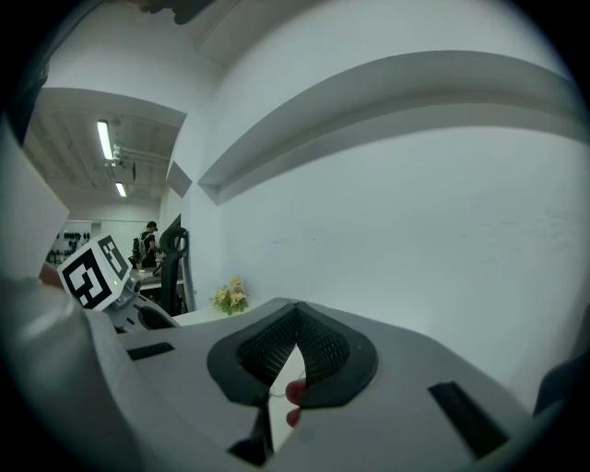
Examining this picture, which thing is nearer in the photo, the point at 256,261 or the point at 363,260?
the point at 363,260

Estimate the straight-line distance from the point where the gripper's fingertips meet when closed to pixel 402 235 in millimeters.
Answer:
351

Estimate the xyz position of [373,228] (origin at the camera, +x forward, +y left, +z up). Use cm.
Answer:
(35.3, -21.4, 2.2)

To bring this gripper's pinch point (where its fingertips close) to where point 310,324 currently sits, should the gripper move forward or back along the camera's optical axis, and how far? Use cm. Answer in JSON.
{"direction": "back", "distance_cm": 2.5}

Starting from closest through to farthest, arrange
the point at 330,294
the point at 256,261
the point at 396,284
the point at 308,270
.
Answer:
the point at 396,284 < the point at 330,294 < the point at 308,270 < the point at 256,261

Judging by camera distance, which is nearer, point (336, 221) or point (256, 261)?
point (336, 221)

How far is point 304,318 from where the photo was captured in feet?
0.290

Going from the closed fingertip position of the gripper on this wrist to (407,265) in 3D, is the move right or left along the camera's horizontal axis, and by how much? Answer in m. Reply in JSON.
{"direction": "right", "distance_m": 0.294}

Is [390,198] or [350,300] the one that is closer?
[390,198]

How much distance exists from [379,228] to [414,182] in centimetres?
15.8

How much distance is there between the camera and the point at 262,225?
0.615 m

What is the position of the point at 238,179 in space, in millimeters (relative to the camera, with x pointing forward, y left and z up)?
(748, 337, 333)

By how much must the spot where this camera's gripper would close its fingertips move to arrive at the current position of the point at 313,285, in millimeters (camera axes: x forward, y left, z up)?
(353, -69, -116)

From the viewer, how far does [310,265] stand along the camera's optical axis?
47.0cm

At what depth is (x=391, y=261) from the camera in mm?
324

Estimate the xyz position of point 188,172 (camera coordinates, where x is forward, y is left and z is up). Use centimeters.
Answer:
(73.9, 70.7, 41.8)

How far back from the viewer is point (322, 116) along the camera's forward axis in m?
0.404

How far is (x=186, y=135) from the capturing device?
0.706 m

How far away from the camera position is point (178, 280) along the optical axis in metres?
1.085

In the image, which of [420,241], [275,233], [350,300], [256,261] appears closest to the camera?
[420,241]

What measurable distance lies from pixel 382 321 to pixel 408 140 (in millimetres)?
521

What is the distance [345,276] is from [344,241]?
0.339ft

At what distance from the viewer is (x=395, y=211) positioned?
31.8 cm

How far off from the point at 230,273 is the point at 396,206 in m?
0.873

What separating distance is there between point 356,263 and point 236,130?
2.288 feet

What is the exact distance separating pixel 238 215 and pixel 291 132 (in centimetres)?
49.5

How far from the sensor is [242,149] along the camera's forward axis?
55.6 centimetres
